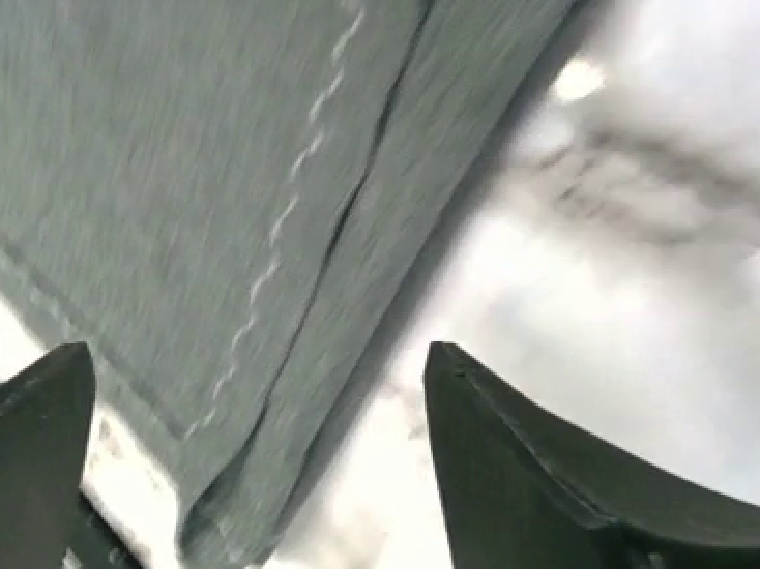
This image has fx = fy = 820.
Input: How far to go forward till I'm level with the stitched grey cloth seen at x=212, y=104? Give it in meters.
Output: 0.122 m or so.
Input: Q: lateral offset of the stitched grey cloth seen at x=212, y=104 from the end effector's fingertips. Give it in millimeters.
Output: Just about 17 mm left.
